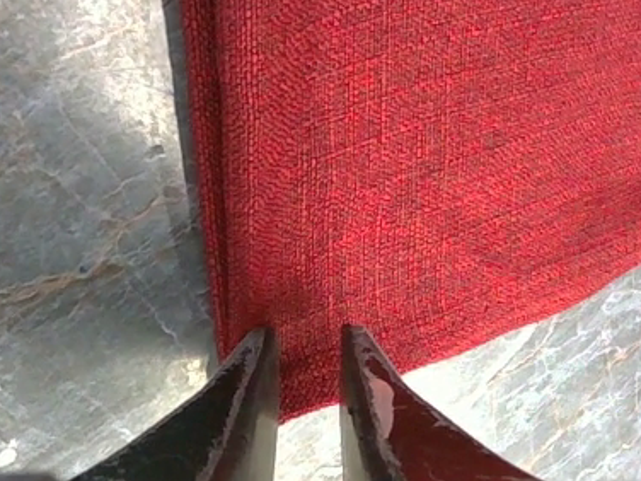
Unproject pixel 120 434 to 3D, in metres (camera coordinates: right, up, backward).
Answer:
(-0.039, -0.038, -0.143)

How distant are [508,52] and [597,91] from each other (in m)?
0.032

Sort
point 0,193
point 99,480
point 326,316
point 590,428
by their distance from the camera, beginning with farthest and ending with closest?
point 590,428, point 326,316, point 0,193, point 99,480

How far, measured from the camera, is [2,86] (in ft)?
0.340

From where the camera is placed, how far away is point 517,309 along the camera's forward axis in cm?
18.6

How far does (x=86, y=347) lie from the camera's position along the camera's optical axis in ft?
0.428

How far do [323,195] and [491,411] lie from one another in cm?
10.8

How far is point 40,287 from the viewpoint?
0.121m

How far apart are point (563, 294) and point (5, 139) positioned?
142 millimetres

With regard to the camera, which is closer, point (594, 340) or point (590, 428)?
point (594, 340)

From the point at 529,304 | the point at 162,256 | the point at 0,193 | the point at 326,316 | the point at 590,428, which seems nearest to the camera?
the point at 0,193

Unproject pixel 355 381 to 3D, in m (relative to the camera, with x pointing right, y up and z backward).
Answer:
(0.006, -0.023, -0.121)

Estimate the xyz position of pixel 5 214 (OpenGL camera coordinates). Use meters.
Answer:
(-0.048, 0.004, -0.112)

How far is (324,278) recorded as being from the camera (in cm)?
14.7

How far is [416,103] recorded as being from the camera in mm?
142

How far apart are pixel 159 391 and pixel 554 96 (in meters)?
0.104

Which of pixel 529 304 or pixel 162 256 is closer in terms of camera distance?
pixel 162 256

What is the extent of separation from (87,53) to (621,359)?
20.1 centimetres

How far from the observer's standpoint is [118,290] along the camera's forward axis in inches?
5.07

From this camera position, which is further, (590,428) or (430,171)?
(590,428)

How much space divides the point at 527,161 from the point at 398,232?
0.036 meters

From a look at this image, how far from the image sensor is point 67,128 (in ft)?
0.366

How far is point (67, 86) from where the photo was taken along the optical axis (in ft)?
0.357
